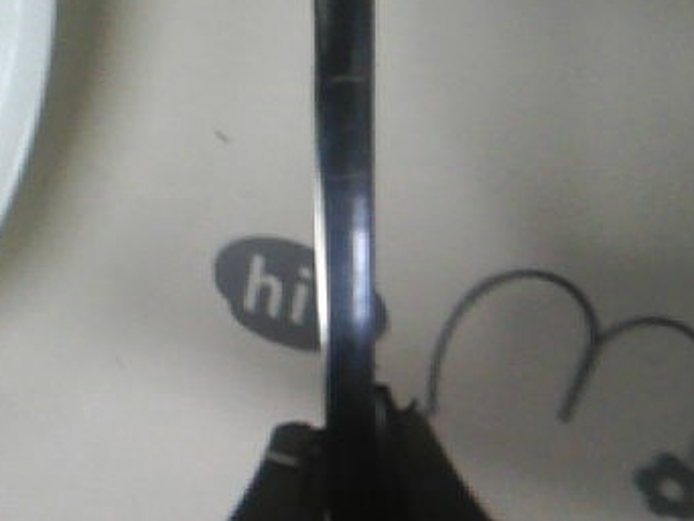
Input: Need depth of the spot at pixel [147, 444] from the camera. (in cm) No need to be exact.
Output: 18
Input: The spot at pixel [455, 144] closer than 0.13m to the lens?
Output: no
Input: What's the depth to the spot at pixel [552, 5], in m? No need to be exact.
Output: 0.16
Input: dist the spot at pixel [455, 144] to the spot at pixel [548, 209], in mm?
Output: 19
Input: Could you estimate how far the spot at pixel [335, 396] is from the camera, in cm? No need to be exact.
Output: 10
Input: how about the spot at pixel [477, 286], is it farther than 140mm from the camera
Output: yes
